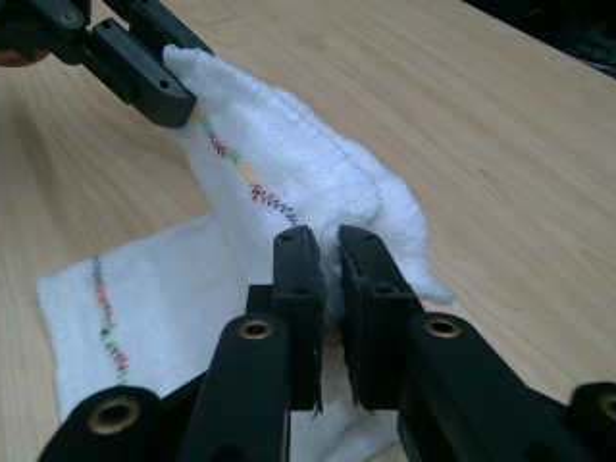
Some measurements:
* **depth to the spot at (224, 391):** 5.4 centimetres
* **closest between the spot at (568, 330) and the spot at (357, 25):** the spot at (568, 330)
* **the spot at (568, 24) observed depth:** 147.7 centimetres
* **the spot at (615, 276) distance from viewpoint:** 22.9 centimetres
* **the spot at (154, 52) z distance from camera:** 16.2 centimetres
